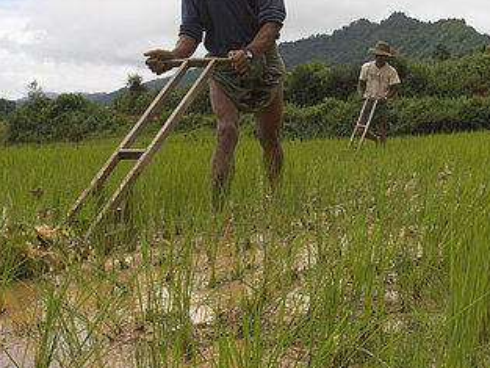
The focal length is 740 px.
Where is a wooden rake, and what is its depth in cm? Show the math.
Position in the image: (143, 151)
Opposite edges: (85, 238), (205, 58)
Span in pixels = √((205 − 85)² + (238 − 58)²) = 216 px
Actual span ≈ 87.3 cm
Distance from the camera = focal length × actual span ÷ span in pixels = 740 × 87.3 ÷ 216 = 299.1 cm
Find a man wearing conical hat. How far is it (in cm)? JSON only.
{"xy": [232, 30], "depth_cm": 375.2}
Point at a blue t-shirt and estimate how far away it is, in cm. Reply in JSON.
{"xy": [230, 0], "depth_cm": 368.2}
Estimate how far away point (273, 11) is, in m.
3.554
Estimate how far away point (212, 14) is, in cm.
374.1
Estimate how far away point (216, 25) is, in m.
3.757
